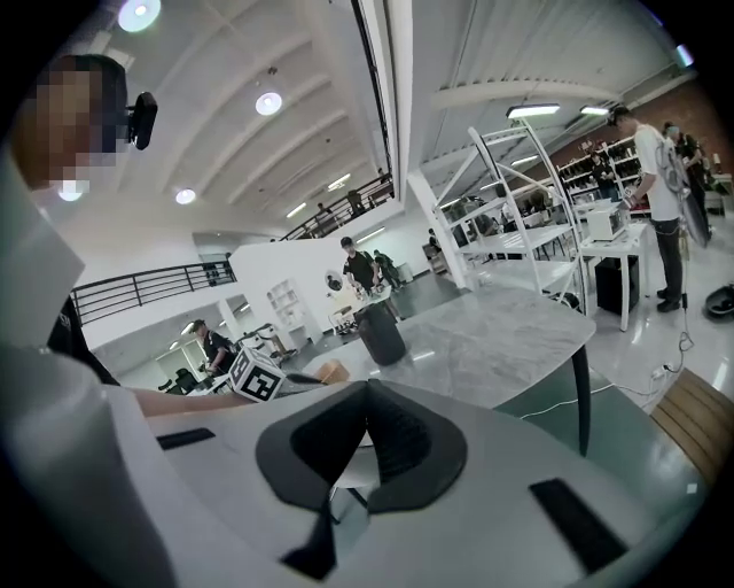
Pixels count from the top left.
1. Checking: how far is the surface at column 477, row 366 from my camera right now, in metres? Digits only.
0.38
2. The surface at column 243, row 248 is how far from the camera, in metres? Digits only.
4.43
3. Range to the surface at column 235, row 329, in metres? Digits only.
4.18
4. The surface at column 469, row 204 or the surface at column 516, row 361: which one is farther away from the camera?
surface at column 469, row 204
